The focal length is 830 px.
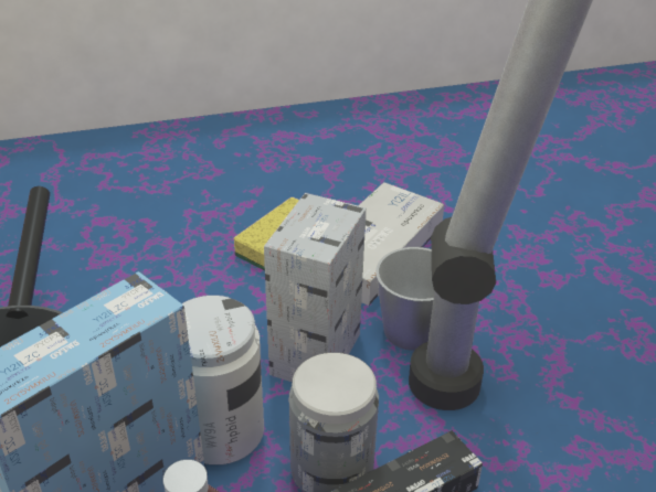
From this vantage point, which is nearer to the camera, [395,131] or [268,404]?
[268,404]

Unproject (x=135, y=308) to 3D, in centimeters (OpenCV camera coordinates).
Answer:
(-14.3, 4.6, 61.6)

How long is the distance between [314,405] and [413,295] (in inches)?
11.26

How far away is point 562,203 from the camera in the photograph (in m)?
1.12

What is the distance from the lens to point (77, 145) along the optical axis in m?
1.22

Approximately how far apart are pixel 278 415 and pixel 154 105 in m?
0.62

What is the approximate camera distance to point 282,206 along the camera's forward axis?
105.7 centimetres

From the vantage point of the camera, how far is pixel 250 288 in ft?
3.20

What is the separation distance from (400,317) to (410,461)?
0.17 meters

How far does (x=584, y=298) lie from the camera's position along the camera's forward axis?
96.9 centimetres

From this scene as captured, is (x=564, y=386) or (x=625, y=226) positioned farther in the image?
(x=625, y=226)

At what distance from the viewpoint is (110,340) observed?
589 millimetres

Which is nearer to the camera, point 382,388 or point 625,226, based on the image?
point 382,388

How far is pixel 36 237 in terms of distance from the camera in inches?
34.19

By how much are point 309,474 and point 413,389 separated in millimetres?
164

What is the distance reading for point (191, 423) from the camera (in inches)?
27.33

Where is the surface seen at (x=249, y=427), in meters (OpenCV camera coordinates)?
(-0.072, 0.166, 0.758)
